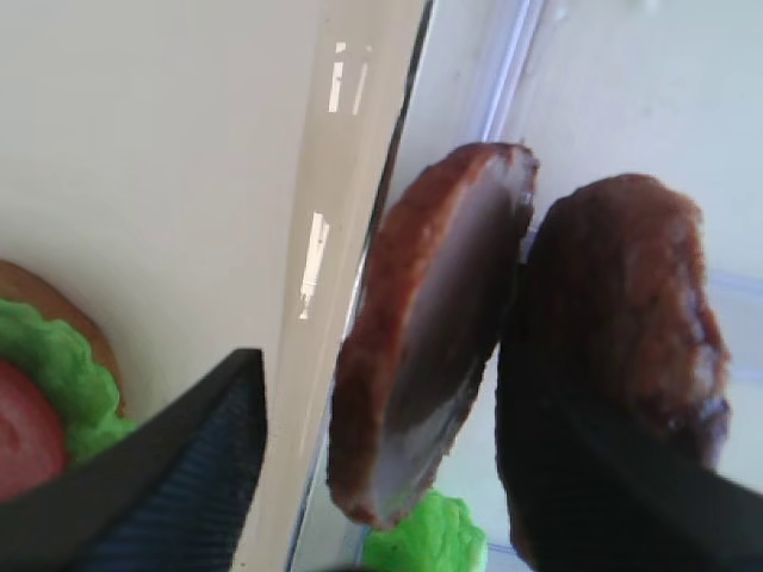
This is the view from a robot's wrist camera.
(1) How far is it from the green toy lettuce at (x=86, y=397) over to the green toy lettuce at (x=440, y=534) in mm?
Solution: roughly 124 mm
